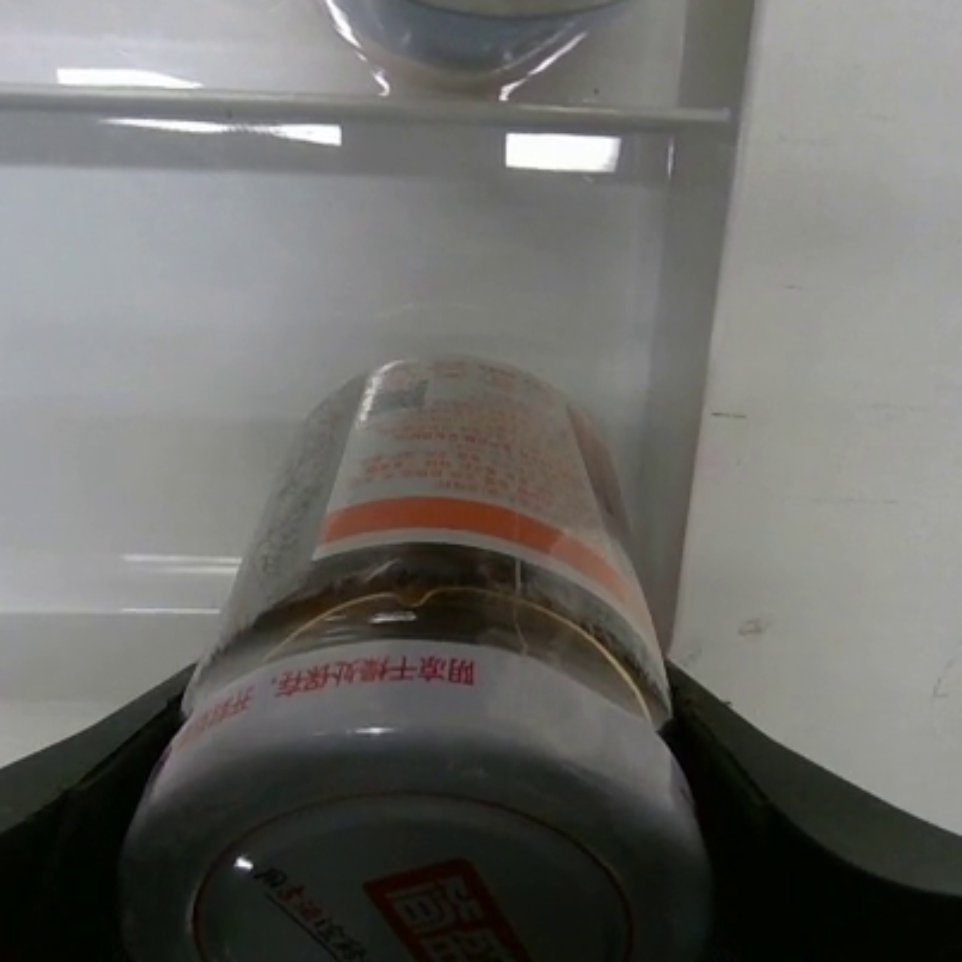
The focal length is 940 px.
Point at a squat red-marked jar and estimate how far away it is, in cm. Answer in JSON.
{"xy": [418, 865], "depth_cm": 8.4}
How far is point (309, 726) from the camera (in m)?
0.081
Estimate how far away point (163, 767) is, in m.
0.090
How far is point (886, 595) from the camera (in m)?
0.213
